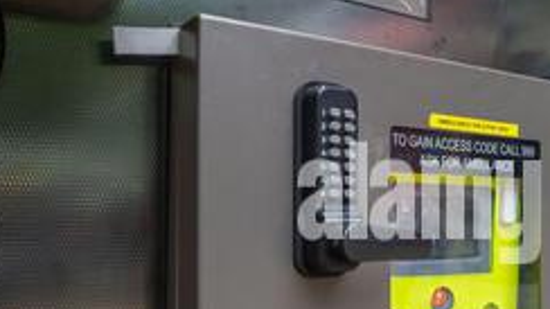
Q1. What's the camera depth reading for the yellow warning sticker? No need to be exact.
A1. 102 centimeters

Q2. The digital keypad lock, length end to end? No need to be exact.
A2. 17 centimeters

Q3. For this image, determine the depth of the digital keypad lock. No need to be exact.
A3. 91 centimeters

